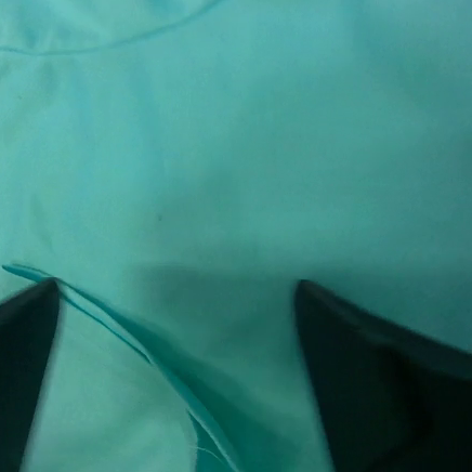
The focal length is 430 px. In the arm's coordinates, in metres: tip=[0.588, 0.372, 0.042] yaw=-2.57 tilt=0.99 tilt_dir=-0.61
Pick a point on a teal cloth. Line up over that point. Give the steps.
Teal cloth: pixel (267, 131)
Spot straight below the gripper: (200, 275)
Error right in the image: about 0.028 m
Error up in the image: about 0.055 m
Image right, in the arm's axes = (cos(yaw), sin(yaw)) = (cos(-2.57), sin(-2.57)) = (-0.841, -0.541)
Image up, in the arm's axes = (-sin(yaw), cos(yaw)) = (0.541, -0.841)
Move = error right * image right + error up * image up = 0.028 * (-0.841, -0.541) + 0.055 * (0.541, -0.841) = (0.006, -0.061) m
Goal = tip + move = (0.588, 0.372) + (0.006, -0.061) = (0.594, 0.311) m
Distance to move = sqrt(0.006^2 + (-0.061)^2) = 0.061 m
Lined up already (within 0.02 m)? 0.061 >= 0.02, so no
